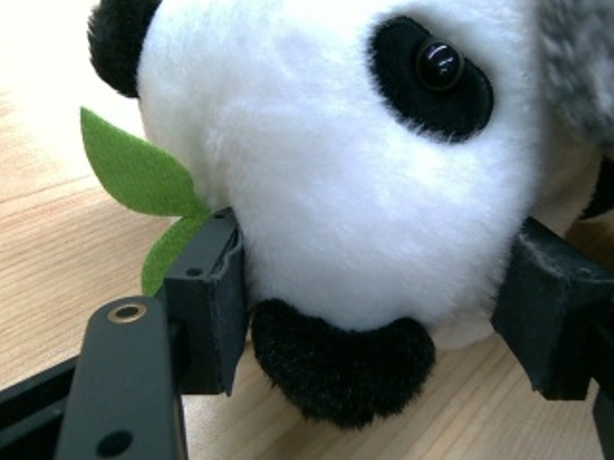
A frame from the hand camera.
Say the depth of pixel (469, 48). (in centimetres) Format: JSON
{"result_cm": 8.7}
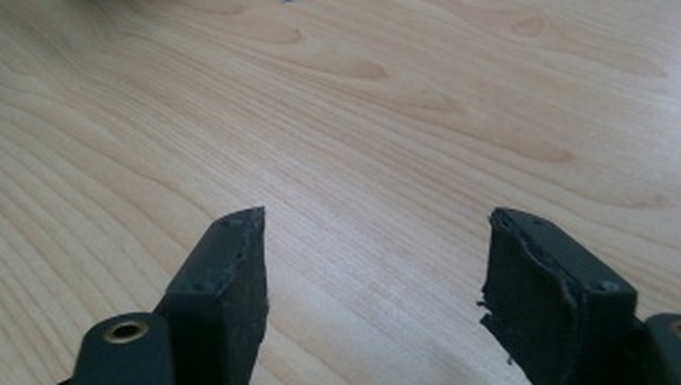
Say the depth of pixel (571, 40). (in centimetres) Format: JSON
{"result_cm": 21.0}
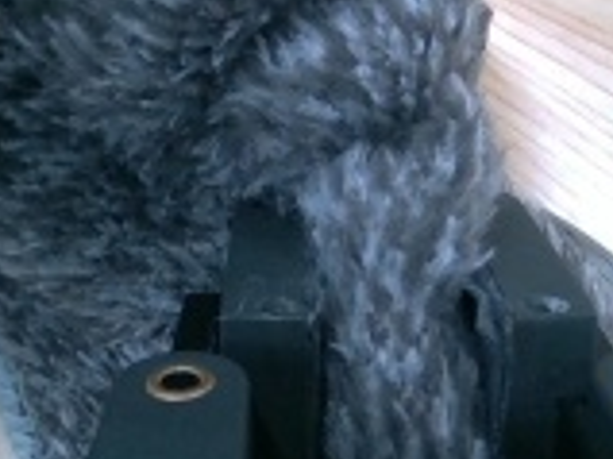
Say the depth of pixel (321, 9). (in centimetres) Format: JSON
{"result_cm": 9.0}
